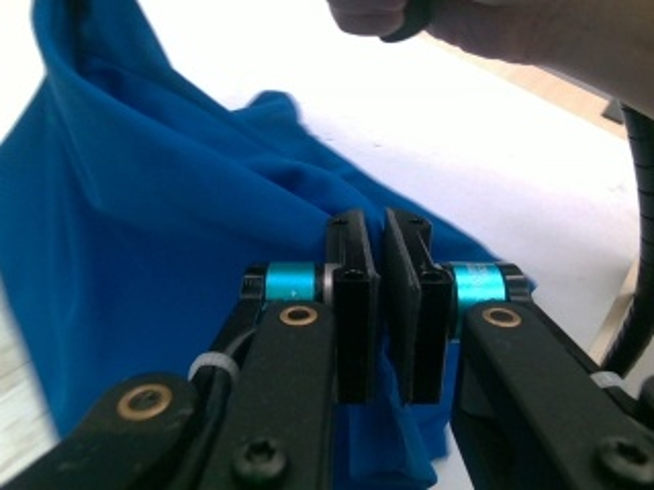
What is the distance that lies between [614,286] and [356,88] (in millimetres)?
227

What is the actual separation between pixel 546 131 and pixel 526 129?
0.69 inches

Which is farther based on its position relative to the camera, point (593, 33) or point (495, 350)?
point (593, 33)

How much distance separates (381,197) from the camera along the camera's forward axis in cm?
26.3

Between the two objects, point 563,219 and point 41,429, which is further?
point 563,219

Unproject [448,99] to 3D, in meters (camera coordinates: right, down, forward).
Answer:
(0.099, -0.119, 0.357)

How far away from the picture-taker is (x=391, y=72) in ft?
1.227

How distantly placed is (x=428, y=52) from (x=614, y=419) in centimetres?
41.4

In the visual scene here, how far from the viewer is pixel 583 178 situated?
0.308m

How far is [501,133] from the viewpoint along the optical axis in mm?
333

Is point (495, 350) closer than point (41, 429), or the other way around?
point (495, 350)

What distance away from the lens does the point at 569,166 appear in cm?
31.6

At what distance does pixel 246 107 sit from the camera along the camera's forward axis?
0.981 ft

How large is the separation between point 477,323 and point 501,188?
0.242 metres

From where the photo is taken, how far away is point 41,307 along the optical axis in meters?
0.182

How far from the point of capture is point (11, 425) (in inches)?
6.42

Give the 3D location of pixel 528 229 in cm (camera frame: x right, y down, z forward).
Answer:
(12.2, -0.9, 26.6)

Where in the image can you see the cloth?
(156, 223)
